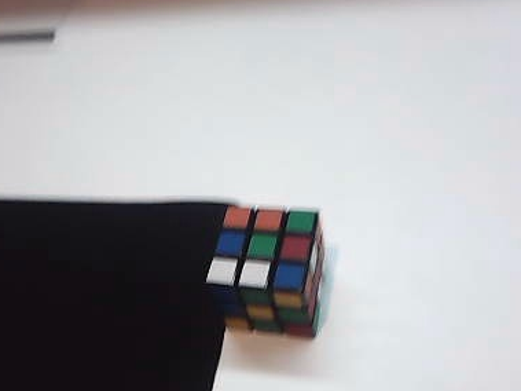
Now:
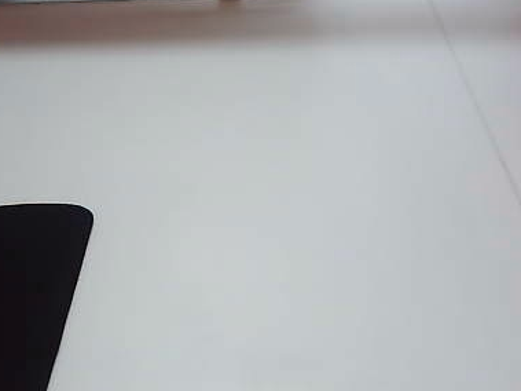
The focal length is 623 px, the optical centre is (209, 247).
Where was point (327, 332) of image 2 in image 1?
[468, 362]
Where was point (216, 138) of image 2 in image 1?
[368, 124]
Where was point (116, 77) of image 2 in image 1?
[267, 46]
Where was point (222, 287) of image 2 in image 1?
[366, 303]
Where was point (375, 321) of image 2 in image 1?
[520, 354]
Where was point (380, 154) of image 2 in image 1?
out of view
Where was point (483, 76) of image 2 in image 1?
out of view
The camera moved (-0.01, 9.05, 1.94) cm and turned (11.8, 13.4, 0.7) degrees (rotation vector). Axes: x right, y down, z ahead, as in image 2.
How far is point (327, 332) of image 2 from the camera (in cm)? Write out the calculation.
Same point in image 1: (468, 362)
Lens distortion: small
With the camera's turn undone = (468, 362) rotated by (-11.8, -13.4, -0.7) degrees = (321, 487)
Disparity in y = 487 - 332 = 155 px
Pixels from centre = 487 - 247 = 240 px
Depth = (focal length · move down - pixels from centre · move ahead) / disparity = (623 · 9.05 - 240 · 1.94) / 155 = (5638.15 - 465.6) / 155 = 5172.55 / 155 = 33.4 cm
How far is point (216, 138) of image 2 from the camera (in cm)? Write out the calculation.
Same point in image 1: (368, 124)
Lens distortion: small
With the camera's turn undone = (368, 124) rotated by (-11.8, -13.4, -0.7) degrees = (216, 255)
Disparity in y = 255 - 138 = 117 px
Pixels from centre = 255 - 247 = 8 px
Depth = (focal length · move down - pixels from centre · move ahead) / disparity = (623 · 9.05 - 8 · 1.94) / 117 = (5638.15 - 15.52) / 117 = 5622.63 / 117 = 48.1 cm
